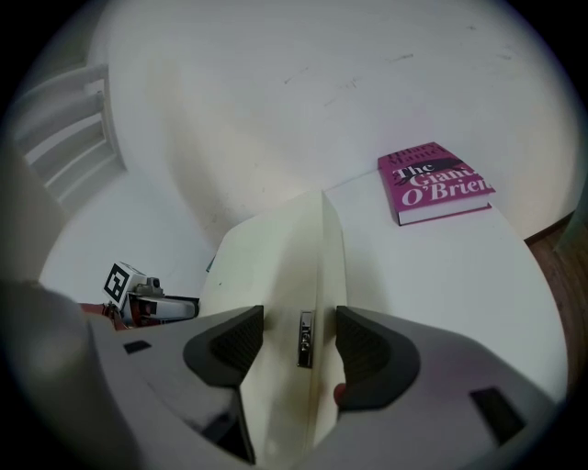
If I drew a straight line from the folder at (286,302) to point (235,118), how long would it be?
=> 470 mm
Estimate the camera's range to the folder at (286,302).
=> 103 mm
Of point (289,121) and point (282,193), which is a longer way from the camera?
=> Point (282,193)
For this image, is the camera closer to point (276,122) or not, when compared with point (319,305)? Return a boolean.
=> False
